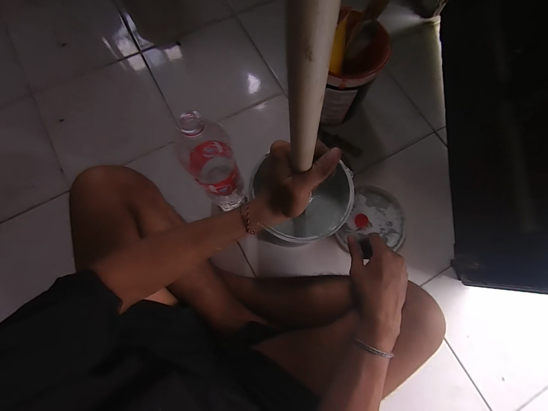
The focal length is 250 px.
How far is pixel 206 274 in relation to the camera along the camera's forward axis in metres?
0.456

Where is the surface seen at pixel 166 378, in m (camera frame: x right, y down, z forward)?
(-0.130, 0.209, 0.298)

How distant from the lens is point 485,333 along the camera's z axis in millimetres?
527

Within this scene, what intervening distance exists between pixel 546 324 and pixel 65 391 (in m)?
0.862

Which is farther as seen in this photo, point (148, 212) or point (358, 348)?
point (148, 212)

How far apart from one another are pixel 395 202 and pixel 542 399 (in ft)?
1.624

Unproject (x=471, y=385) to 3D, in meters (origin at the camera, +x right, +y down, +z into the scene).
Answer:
(0.411, 0.375, 0.512)

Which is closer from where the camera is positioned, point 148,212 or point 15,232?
point 148,212

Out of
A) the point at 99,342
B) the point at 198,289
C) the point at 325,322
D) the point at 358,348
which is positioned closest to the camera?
the point at 99,342

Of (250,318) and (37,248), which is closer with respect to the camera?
(250,318)

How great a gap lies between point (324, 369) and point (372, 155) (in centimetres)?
49.1

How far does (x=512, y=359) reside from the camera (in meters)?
0.523

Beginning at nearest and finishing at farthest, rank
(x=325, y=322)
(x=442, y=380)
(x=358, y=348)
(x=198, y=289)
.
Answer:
(x=358, y=348)
(x=325, y=322)
(x=198, y=289)
(x=442, y=380)

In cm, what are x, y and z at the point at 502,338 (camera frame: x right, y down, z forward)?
(49.2, 28.6, 53.0)

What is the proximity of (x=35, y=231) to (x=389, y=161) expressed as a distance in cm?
87.5

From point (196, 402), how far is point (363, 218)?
470 millimetres

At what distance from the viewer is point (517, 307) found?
0.551 meters

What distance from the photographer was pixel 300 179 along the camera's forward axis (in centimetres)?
25.6

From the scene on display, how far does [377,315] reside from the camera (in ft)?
1.131

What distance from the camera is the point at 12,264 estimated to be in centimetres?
55.8

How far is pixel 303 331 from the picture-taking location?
415mm

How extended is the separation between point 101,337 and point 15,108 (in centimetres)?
76.1

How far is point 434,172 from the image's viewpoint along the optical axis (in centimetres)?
61.8
